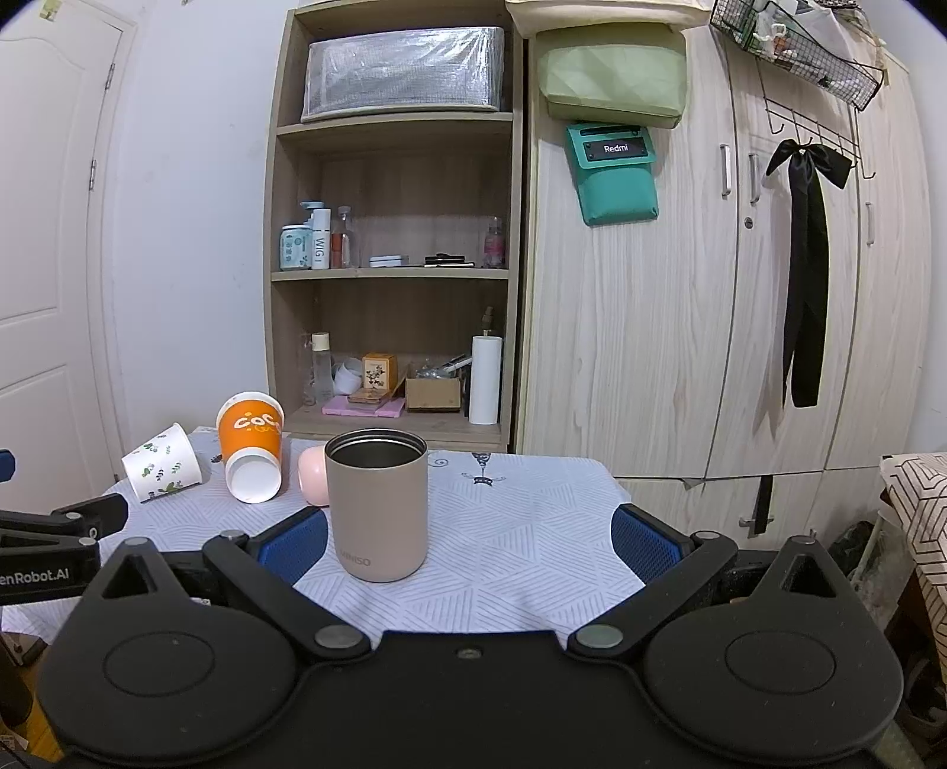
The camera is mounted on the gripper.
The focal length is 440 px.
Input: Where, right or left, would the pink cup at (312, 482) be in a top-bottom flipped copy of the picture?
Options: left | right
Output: left
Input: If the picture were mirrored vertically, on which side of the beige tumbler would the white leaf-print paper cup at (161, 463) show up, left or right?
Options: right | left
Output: left
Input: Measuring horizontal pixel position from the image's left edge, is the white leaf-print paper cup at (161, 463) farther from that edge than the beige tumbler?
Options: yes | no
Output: no
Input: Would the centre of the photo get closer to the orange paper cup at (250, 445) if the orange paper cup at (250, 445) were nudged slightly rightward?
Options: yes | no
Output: yes
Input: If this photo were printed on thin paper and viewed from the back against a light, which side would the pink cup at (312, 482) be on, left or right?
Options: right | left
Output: right
